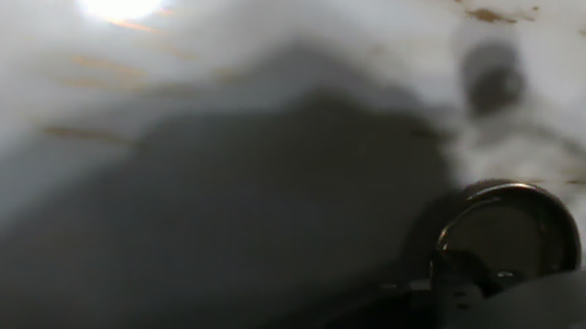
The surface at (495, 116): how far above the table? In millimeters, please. 0
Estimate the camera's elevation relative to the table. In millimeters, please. 191
